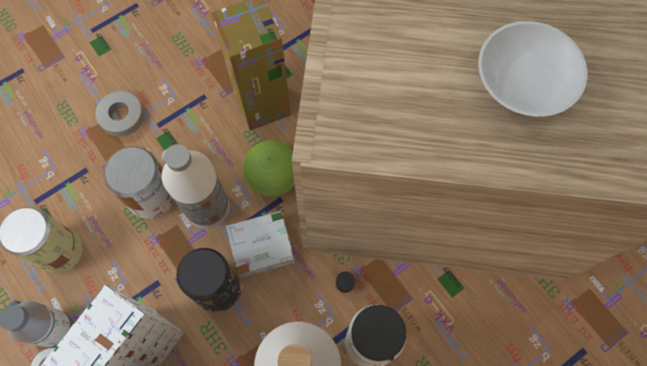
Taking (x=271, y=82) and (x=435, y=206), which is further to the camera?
(x=271, y=82)

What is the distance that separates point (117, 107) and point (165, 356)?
15.58 inches

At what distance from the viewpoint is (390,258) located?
0.878 m

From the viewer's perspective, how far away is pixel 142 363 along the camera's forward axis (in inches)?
30.17

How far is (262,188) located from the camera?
0.874 m

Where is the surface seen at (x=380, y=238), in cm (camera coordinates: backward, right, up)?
(-78.1, 7.2, -7.0)

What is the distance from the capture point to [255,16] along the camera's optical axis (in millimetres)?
774

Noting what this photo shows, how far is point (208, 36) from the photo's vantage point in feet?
3.347

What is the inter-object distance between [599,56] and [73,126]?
0.757m

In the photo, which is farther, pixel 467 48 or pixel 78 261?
pixel 78 261

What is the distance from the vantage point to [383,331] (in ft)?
2.350

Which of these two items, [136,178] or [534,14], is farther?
[136,178]

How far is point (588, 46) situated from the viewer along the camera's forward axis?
0.614 metres

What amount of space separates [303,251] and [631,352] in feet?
1.568

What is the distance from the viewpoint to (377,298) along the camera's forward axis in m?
0.875

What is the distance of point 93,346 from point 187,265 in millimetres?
151

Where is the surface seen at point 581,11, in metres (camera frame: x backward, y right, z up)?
(-0.628, 0.264, 0.176)

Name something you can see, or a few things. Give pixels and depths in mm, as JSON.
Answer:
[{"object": "box", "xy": [254, 61], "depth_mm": 786}, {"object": "can", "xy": [40, 240], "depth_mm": 778}, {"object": "cap", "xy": [345, 281], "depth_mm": 862}, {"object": "bottle", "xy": [35, 323], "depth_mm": 763}]
